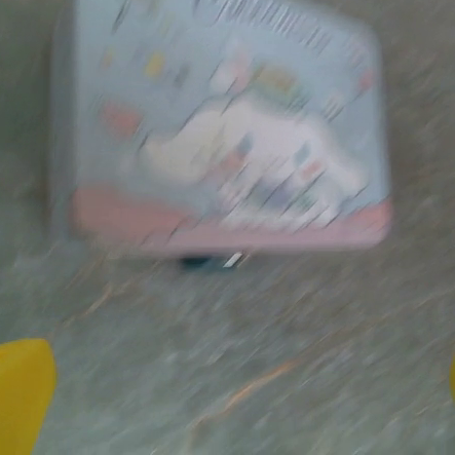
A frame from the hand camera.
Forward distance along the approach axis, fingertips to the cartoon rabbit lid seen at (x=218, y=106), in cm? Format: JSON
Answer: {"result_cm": 10.9}
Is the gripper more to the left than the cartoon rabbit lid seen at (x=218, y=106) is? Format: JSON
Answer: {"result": false}
